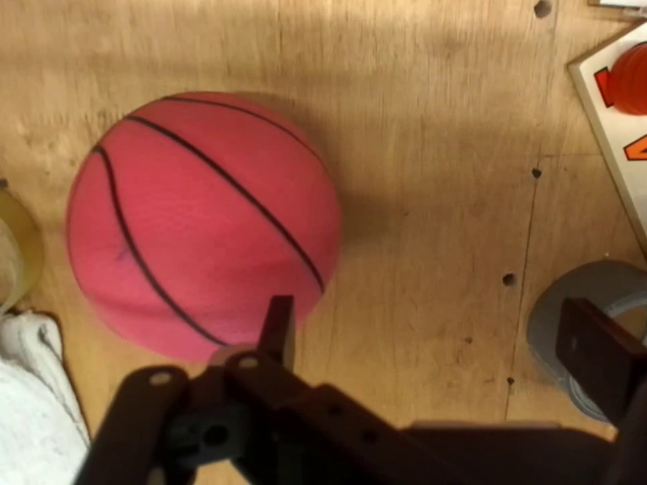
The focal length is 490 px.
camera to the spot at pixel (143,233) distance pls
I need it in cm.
roughly 17.8cm
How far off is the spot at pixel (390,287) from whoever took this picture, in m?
roughly 0.309m
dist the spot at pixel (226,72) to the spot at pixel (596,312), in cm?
roughly 20.9cm
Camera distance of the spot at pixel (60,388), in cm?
roughly 30.5cm
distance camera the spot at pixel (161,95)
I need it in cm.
roughly 26.4cm
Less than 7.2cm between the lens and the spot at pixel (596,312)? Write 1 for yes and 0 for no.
0
